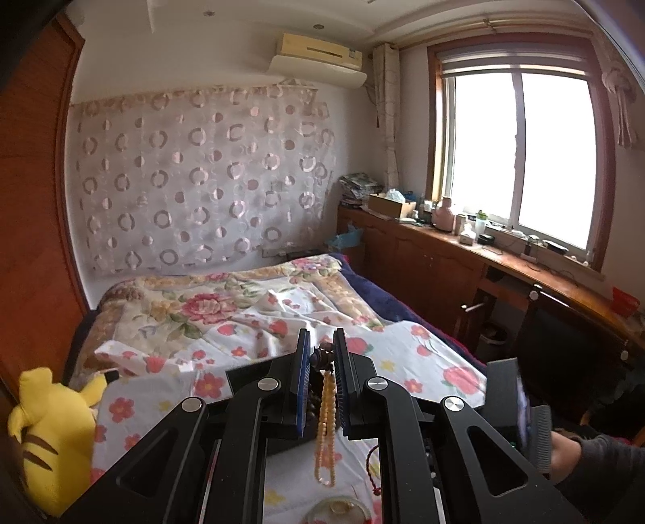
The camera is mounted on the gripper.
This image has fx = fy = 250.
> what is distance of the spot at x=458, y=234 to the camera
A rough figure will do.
5 feet
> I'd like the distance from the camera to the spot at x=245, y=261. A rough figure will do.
7 feet
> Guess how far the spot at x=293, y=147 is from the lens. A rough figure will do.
6 feet
